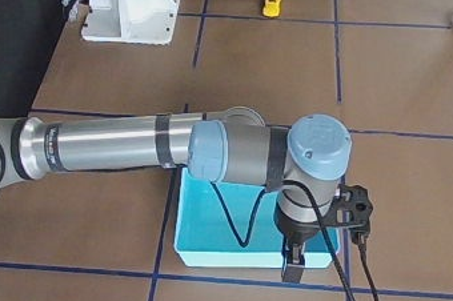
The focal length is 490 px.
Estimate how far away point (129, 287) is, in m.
1.01
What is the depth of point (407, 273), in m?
1.03
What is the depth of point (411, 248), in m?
1.06
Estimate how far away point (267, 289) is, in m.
1.01
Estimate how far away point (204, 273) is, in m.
1.02
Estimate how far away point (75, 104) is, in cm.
128.4
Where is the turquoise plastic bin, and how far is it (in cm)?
(219, 225), 107.3 cm
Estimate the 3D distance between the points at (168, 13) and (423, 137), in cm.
80.2
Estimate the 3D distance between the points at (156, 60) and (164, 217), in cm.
48.9
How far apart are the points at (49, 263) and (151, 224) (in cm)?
22.2
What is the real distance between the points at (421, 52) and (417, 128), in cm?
27.5
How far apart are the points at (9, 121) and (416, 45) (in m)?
1.10
